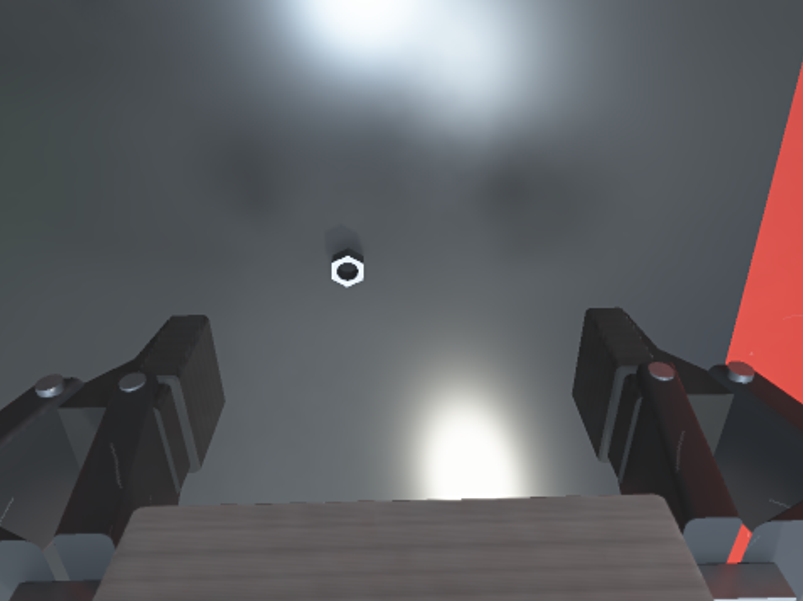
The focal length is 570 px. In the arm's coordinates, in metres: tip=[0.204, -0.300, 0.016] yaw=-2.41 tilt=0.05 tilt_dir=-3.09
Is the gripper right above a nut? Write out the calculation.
Nut: pixel (344, 275)
Spot straight below the gripper: (391, 251)
Gap right in the image ~ -0.014 m
Gap up in the image ~ -0.007 m
Image right, in the arm's axes = (cos(yaw), sin(yaw)) = (cos(-2.41), sin(-2.41)) = (-0.744, -0.668)
Image up, in the arm's axes = (-sin(yaw), cos(yaw)) = (0.668, -0.744)
Move = gap right * image right + gap up * image up = -0.014 * (-0.744, -0.668) + (-0.007) * (0.668, -0.744) = (0.006, 0.015) m
New position = tip + move = (0.204, -0.300) + (0.006, 0.015) = (0.210, -0.285) m
Length of the move = sqrt(0.006**2 + 0.015**2) = 0.016 m
Lined up (within 0.02 m)? 0.016 < 0.02, so yes
